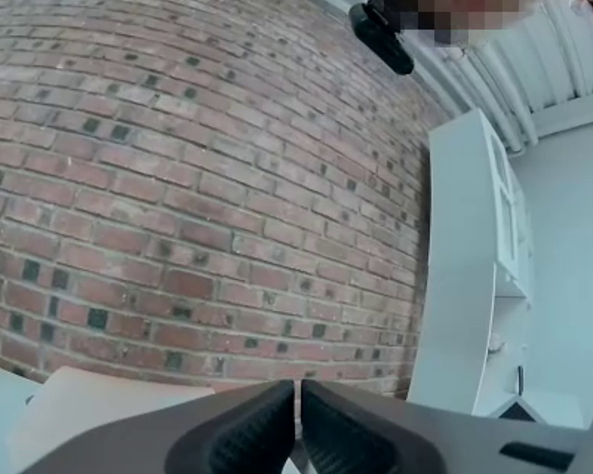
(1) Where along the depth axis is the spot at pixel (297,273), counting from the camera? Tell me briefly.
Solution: Seen from the camera, the spot at pixel (297,273) lies at a depth of 611 millimeters.
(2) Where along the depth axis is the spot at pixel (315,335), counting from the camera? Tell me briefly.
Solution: Seen from the camera, the spot at pixel (315,335) lies at a depth of 604 millimeters.
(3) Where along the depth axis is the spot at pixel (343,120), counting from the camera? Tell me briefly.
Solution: Seen from the camera, the spot at pixel (343,120) lies at a depth of 812 millimeters.
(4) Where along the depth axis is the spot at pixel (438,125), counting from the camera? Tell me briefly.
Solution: Seen from the camera, the spot at pixel (438,125) lies at a depth of 1259 millimeters.
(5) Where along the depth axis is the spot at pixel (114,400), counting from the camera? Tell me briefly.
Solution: Seen from the camera, the spot at pixel (114,400) lies at a depth of 261 millimeters.
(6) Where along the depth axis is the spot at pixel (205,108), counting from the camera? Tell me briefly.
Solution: Seen from the camera, the spot at pixel (205,108) lies at a depth of 568 millimeters.
